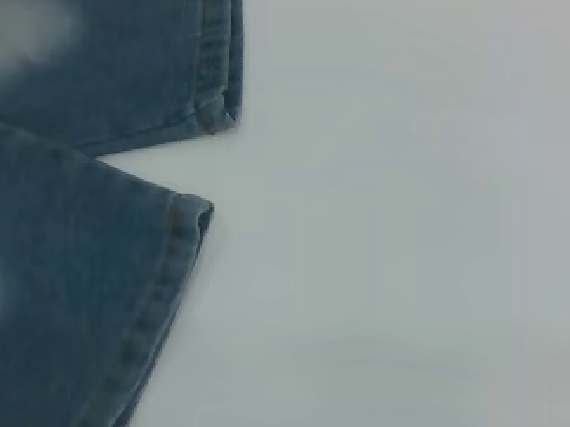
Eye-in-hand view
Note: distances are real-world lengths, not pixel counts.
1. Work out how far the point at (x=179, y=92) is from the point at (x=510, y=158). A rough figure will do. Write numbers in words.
Seventeen centimetres
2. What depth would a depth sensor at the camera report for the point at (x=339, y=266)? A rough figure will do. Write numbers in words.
Forty-eight centimetres
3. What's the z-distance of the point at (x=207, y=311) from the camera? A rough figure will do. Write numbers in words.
Forty-seven centimetres
